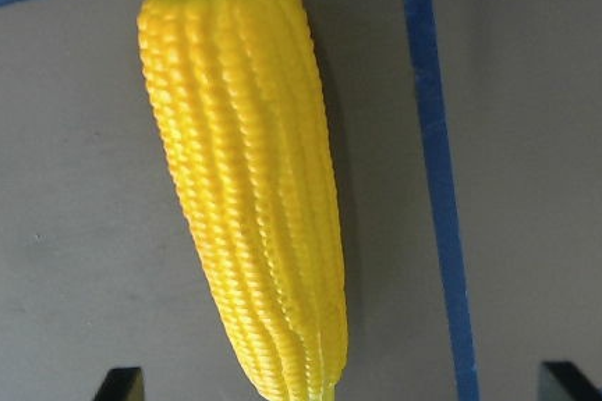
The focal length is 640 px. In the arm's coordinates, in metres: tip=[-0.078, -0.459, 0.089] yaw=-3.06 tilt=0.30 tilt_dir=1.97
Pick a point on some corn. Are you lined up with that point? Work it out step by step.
Corn: at (233, 84)
Going straight down, the gripper lands at: (309, 274)
Error right in the picture ~ -0.021 m
Error up in the picture ~ 0.065 m
Picture right, in the arm's axes = (cos(yaw), sin(yaw)) = (cos(-3.06), sin(-3.06)) = (-0.997, -0.082)
Picture up, in the arm's axes = (-sin(yaw), cos(yaw)) = (0.082, -0.997)
Move = error right * picture right + error up * picture up = -0.021 * (-0.997, -0.082) + 0.065 * (0.082, -0.997) = (0.026, -0.063) m
Target = tip + move = (-0.078, -0.459) + (0.026, -0.063) = (-0.052, -0.522) m
Length of the move = sqrt(0.026**2 + (-0.063)**2) = 0.068 m
Lined up (within 0.02 m)? 0.068 >= 0.02, so no
